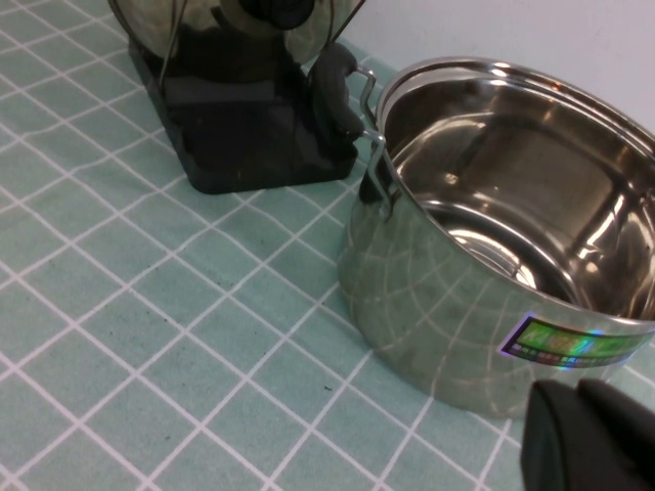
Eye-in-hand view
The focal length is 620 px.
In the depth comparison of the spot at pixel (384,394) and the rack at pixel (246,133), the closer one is the spot at pixel (384,394).
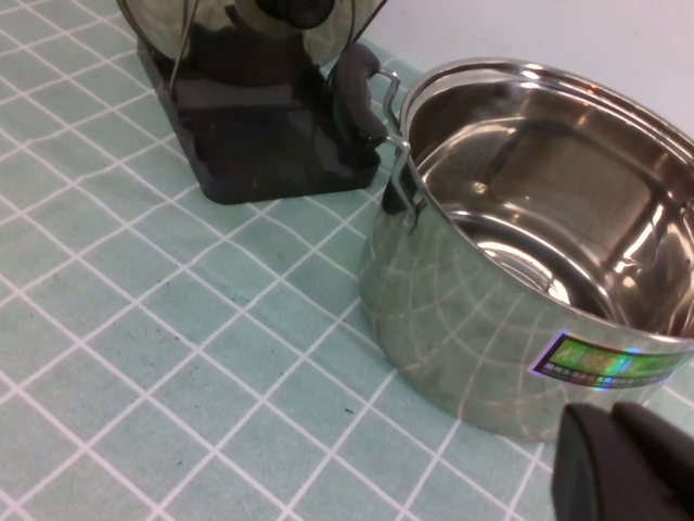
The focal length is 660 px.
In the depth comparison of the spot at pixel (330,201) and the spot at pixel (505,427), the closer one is the spot at pixel (505,427).
